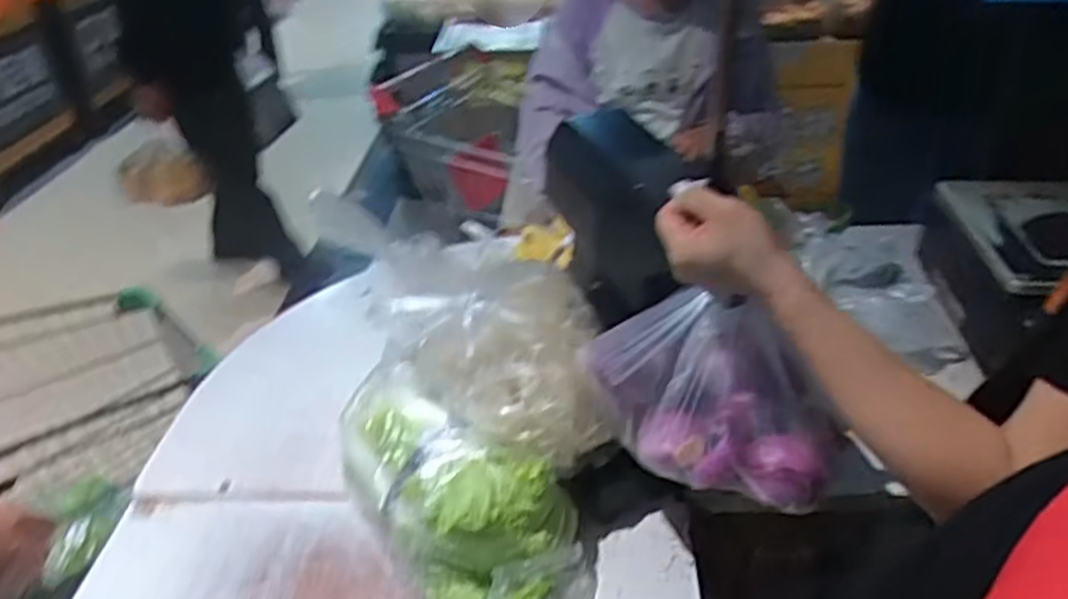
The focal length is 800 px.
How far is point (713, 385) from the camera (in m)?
0.648
